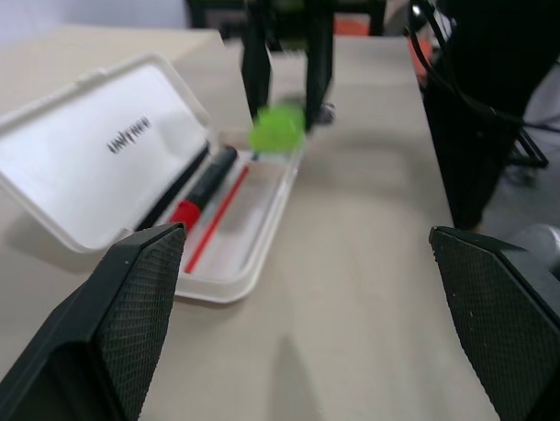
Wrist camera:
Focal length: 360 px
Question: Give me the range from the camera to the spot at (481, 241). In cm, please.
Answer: It's roughly 8 cm from the lens.

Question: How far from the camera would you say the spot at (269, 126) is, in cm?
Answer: Around 19 cm.

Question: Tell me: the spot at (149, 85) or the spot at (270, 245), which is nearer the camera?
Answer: The spot at (270, 245), by the look of it.

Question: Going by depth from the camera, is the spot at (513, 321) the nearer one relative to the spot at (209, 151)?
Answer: Yep

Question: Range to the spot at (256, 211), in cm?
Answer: Estimated at 27 cm.

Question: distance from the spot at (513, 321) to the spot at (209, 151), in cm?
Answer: Somewhere around 30 cm.

